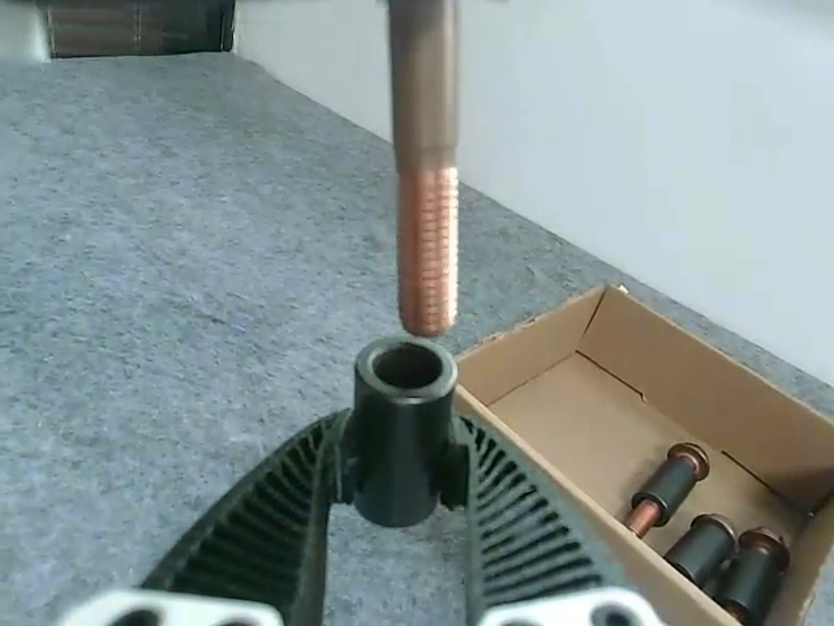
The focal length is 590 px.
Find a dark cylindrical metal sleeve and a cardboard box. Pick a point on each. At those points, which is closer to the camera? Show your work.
Dark cylindrical metal sleeve: pixel (407, 374), depth ≈ 11.9 cm
Cardboard box: pixel (597, 384), depth ≈ 35.2 cm
Comparison: 11.9 < 35.2
Closer: dark cylindrical metal sleeve
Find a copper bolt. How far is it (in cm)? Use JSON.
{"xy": [421, 26], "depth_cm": 7.1}
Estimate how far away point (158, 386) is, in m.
0.276
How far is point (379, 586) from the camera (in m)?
0.223
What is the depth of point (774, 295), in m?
0.426
